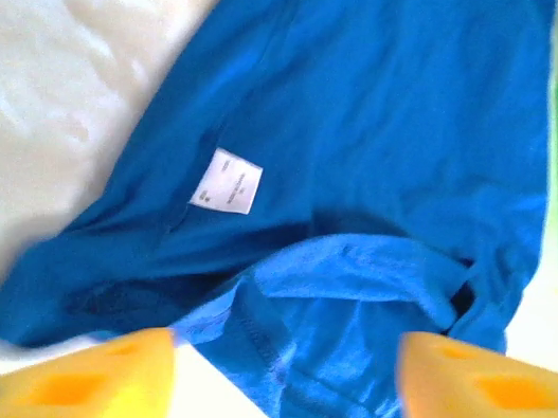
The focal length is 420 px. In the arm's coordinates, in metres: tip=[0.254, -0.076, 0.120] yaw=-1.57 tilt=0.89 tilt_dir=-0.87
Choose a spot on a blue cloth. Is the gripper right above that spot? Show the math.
Blue cloth: pixel (375, 73)
Going straight down, the gripper lands at: (118, 297)
Gap right in the image ≈ 0.170 m
Gap up in the image ≈ 0.134 m
Image right, in the arm's axes = (cos(yaw), sin(yaw)) = (cos(-1.57), sin(-1.57)) = (0.001, -1.000)
Image up, in the arm's axes = (-sin(yaw), cos(yaw)) = (1.000, 0.001)
Move = gap right * image right + gap up * image up = 0.170 * (0.001, -1.000) + 0.134 * (1.000, 0.001) = (0.134, -0.170) m
New position = tip + move = (0.254, -0.076) + (0.134, -0.170) = (0.388, -0.246) m
Distance to move = sqrt(0.134^2 + (-0.170)^2) = 0.216 m
Lined up (within 0.02 m)? 0.216 >= 0.02, so no
